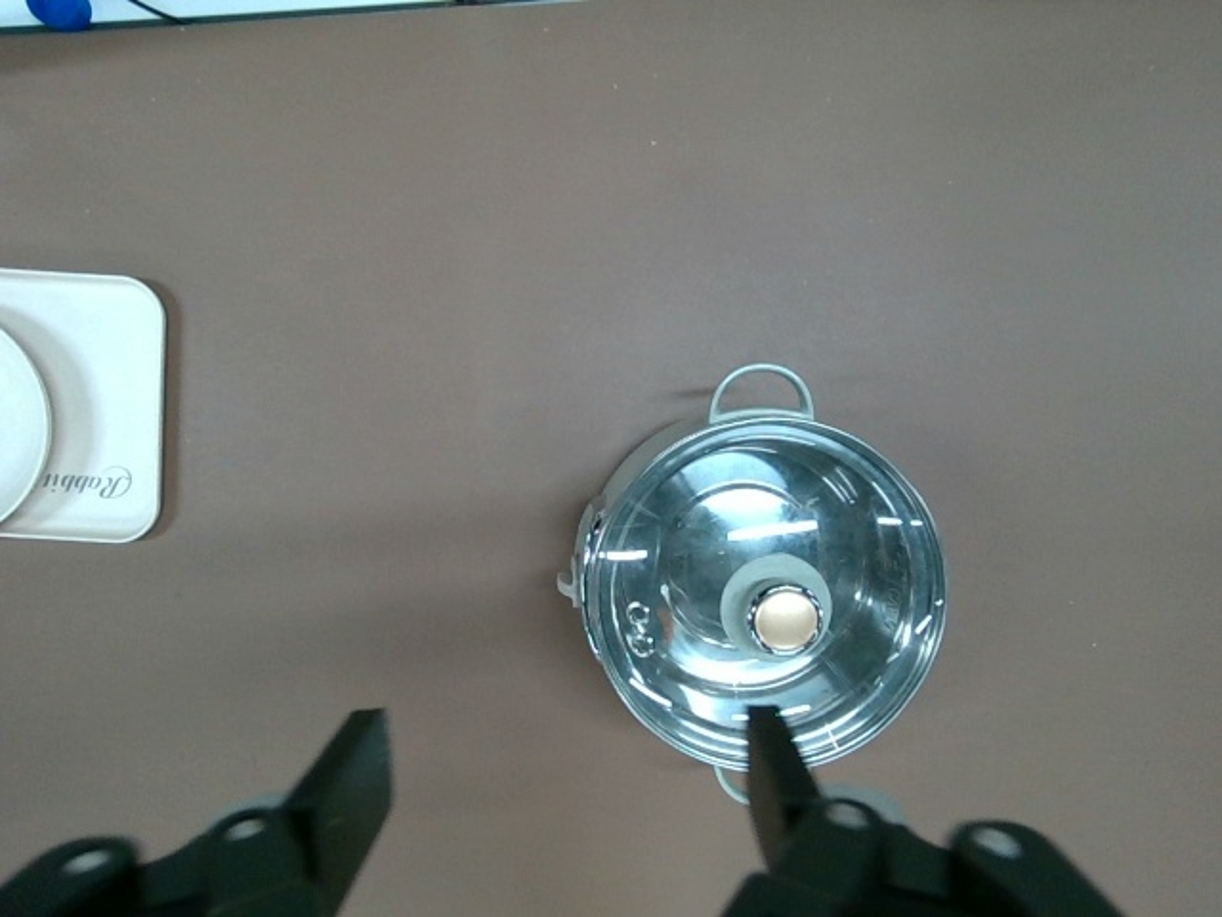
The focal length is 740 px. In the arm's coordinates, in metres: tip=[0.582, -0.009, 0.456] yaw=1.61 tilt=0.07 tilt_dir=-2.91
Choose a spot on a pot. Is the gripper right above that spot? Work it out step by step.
Pot: pixel (757, 564)
Where the gripper would land: (602, 528)
Error right in the image ≈ 0.097 m
Error up in the image ≈ -0.020 m
Image right, in the arm's axes = (cos(yaw), sin(yaw)) = (cos(1.61), sin(1.61)) = (-0.039, 0.999)
Image up, in the arm's axes = (-sin(yaw), cos(yaw)) = (-0.999, -0.039)
Move = error right · image right + error up · image up = 0.097 · (-0.039, 0.999) + (-0.020) · (-0.999, -0.039) = (0.016, 0.098) m
New position = tip + move = (0.582, -0.009) + (0.016, 0.098) = (0.598, 0.089) m
Length of the move = √(0.016² + 0.098²) = 0.099 m
Lined up (within 0.02 m)? 0.099 ≥ 0.02, so no
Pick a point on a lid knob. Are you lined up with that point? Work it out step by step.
Lid knob: pixel (787, 616)
Where the gripper would land: (602, 528)
Error right in the image ≈ 0.110 m
Error up in the image ≈ -0.045 m
Image right, in the arm's axes = (cos(yaw), sin(yaw)) = (cos(1.61), sin(1.61)) = (-0.039, 0.999)
Image up, in the arm's axes = (-sin(yaw), cos(yaw)) = (-0.999, -0.039)
Move = error right · image right + error up · image up = 0.110 · (-0.039, 0.999) + (-0.045) · (-0.999, -0.039) = (0.041, 0.112) m
New position = tip + move = (0.582, -0.009) + (0.041, 0.112) = (0.623, 0.103) m
Length of the move = √(0.041² + 0.112²) = 0.119 m
Lined up (within 0.02 m)? 0.119 ≥ 0.02, so no
